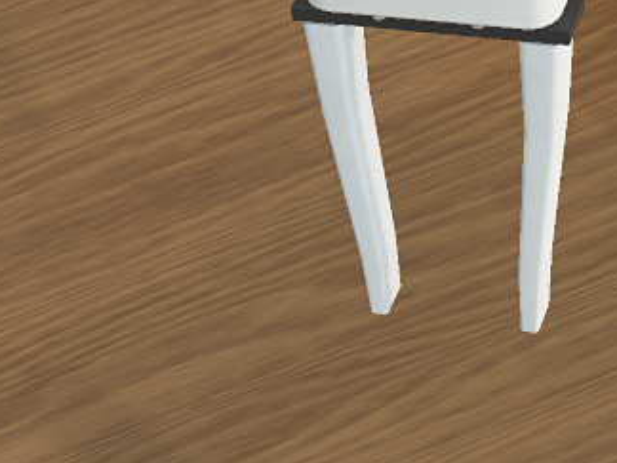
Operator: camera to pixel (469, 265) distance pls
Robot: around 3.9 ft
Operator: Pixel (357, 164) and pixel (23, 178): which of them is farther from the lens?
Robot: pixel (23, 178)
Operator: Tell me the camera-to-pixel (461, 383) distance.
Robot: around 3.8 ft
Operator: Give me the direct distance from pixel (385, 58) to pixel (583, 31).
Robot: around 0.4 ft
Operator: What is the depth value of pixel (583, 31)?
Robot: around 4.1 ft
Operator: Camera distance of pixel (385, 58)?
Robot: around 4.1 ft
